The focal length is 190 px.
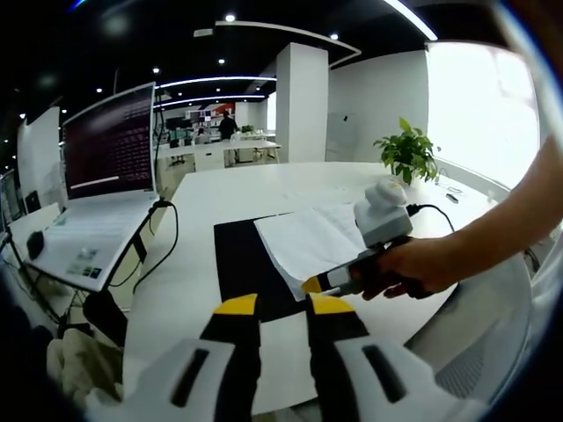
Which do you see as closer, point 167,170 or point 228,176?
point 228,176

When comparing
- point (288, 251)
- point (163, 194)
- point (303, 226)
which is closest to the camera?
point (288, 251)

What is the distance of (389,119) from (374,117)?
0.320 metres

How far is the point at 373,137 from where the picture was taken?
272.4 centimetres

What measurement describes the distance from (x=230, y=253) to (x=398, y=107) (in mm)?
3085

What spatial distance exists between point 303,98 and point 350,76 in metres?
1.386

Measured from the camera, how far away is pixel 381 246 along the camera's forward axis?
203 millimetres

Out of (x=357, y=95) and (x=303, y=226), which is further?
(x=357, y=95)

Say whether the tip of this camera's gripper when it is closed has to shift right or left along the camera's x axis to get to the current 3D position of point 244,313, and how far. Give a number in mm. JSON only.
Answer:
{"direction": "left", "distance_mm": 24}

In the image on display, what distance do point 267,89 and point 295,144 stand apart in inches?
176.16

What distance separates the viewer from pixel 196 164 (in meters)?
2.188

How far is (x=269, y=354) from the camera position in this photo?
0.190 m

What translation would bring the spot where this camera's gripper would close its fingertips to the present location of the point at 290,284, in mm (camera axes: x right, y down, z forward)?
(9, 71, 192)

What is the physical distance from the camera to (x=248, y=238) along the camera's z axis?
0.437 m

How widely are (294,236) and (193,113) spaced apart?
521.5 cm

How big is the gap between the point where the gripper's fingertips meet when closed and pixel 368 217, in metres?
0.146

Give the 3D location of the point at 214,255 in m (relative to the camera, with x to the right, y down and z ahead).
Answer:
(-0.152, 0.098, 0.378)

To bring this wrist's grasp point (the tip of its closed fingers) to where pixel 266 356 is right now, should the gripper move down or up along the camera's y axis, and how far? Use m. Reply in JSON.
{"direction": "down", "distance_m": 0.134}

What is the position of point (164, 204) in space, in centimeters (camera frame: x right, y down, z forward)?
(-23.8, -1.2, 31.4)

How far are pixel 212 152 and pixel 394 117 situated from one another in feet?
9.076

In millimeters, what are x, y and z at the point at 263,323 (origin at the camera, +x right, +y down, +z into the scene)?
(-30, 168, 237)

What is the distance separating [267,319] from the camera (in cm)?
24.4

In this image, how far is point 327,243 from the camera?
1.343 ft

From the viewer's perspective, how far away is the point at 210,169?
89.83 inches

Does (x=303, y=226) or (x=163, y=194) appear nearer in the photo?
(x=303, y=226)

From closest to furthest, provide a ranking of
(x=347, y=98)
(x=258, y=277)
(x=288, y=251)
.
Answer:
(x=258, y=277) → (x=288, y=251) → (x=347, y=98)

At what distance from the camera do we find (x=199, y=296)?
273 mm
